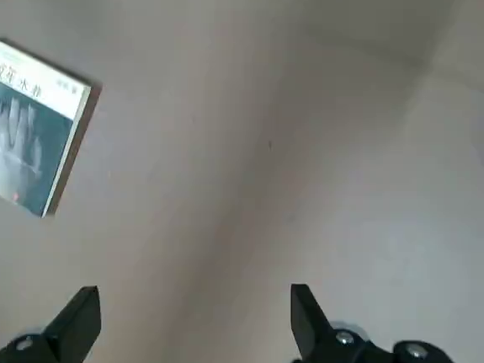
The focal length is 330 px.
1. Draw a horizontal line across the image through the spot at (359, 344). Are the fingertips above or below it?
above
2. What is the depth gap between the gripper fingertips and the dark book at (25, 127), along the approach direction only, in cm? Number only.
31.4
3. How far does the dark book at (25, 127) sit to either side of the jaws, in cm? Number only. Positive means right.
-26.2
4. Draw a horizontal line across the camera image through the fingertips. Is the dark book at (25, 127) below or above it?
above
